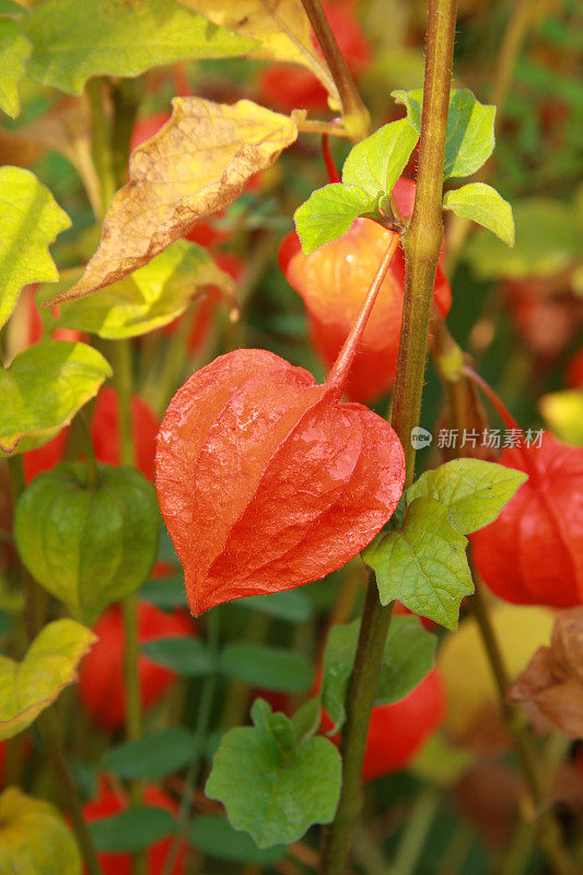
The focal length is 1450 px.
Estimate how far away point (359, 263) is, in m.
0.319
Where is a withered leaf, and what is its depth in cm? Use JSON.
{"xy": [183, 181], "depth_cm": 29.0}
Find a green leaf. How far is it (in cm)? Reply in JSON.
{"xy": [142, 294], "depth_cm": 33.3}
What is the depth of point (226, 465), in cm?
27.6
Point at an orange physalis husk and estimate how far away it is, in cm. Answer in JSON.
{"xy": [271, 471], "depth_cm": 27.3}
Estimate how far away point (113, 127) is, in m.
0.387
